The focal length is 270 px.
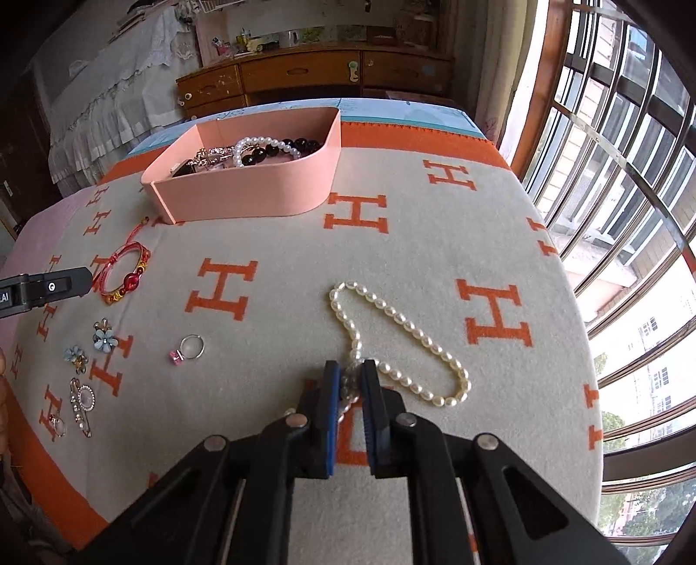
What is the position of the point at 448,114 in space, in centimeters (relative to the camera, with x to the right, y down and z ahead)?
(16.0, -29.9, 33.2)

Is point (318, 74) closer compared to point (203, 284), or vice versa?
point (203, 284)

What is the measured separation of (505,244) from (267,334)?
0.178m

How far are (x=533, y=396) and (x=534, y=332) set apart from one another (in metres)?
0.041

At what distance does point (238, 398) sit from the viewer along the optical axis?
0.122 m

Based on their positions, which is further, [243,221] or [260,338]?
[243,221]

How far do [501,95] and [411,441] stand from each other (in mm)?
695

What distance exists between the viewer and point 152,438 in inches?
4.18

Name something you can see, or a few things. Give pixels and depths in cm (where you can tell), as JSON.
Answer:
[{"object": "white pearl necklace", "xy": [405, 326]}, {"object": "pink box", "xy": [244, 196], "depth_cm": 17.4}, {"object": "pink stone", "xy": [176, 357], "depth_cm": 12.9}, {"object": "red bracelet", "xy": [124, 272]}]

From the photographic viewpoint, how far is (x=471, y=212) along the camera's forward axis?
0.192m

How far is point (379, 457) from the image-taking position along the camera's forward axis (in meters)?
0.067

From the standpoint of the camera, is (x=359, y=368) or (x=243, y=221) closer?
(x=359, y=368)

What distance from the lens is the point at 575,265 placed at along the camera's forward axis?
525mm

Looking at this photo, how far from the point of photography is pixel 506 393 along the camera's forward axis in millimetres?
119

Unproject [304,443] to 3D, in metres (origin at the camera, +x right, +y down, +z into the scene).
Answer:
(-0.014, 0.045, 0.074)

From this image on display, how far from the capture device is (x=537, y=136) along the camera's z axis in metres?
0.562

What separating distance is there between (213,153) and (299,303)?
0.695ft

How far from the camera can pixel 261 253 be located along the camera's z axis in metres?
0.173
